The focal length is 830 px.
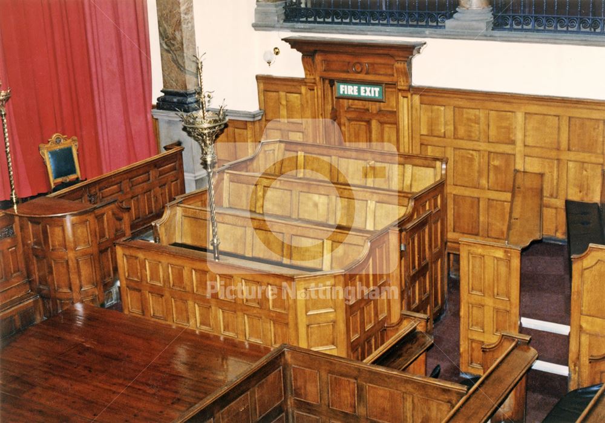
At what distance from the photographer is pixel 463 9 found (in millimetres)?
9469

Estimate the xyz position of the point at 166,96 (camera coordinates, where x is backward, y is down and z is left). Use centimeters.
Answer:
(-1061, -146, 173)

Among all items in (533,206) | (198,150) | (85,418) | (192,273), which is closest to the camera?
(85,418)

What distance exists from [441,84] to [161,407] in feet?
18.0

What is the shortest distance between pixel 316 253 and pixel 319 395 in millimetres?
2034

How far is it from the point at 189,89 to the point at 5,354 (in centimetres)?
471

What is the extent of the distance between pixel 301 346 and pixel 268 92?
200 inches

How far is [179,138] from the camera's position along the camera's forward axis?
1056cm

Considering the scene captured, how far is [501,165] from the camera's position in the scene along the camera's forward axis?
9.57 m

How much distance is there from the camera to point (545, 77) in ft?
29.9

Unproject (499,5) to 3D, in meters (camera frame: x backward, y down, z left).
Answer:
(-9.57, -2.36, -2.26)

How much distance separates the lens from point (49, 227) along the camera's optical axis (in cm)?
785

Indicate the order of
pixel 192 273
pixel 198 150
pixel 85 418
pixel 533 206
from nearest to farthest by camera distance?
1. pixel 85 418
2. pixel 192 273
3. pixel 533 206
4. pixel 198 150

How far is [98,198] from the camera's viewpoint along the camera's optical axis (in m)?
9.27

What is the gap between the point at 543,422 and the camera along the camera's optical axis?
19.0 feet

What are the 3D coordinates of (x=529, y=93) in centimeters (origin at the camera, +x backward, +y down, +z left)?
(-923, -131, -251)

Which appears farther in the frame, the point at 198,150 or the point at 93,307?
the point at 198,150

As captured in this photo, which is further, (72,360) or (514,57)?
(514,57)

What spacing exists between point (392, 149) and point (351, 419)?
206 inches

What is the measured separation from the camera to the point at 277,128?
1103 cm

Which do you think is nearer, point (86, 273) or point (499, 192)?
point (86, 273)

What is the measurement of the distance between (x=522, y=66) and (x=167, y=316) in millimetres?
4801

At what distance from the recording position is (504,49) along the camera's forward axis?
30.5 ft
